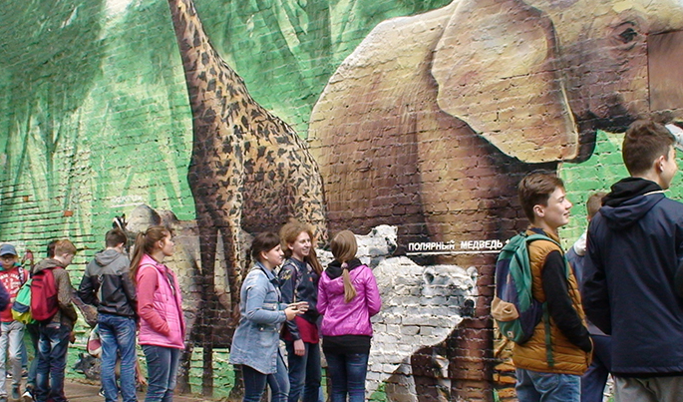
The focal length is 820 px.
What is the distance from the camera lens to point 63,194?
456 inches

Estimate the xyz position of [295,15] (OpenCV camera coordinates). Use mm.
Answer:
(-483, -1957, 8651)

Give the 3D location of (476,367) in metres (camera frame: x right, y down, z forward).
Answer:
(1.16, 1.43, 7.02)

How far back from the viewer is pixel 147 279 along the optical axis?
634 cm

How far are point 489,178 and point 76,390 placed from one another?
6115 millimetres

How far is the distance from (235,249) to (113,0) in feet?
13.2

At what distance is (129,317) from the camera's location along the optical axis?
26.8 ft

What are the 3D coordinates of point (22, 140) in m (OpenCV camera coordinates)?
(-4.75, -0.91, 12.33)

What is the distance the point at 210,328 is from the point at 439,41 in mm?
4253

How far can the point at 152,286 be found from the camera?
6326 mm

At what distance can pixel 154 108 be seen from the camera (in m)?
10.2

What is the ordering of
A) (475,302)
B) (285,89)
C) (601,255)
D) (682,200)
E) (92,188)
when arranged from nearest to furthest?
(601,255)
(682,200)
(475,302)
(285,89)
(92,188)

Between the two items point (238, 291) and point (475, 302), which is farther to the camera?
point (238, 291)

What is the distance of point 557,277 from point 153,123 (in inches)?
280

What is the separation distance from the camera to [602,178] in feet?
20.8

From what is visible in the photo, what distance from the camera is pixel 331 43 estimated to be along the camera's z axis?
8.30 meters

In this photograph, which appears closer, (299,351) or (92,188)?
(299,351)

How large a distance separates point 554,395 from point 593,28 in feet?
11.4

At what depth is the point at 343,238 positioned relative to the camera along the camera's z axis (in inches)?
250

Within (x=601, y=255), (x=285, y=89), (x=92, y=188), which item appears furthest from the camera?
(x=92, y=188)

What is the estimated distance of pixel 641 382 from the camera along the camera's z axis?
3486 mm

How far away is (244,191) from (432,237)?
2623 mm

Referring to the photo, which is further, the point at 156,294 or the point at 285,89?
the point at 285,89
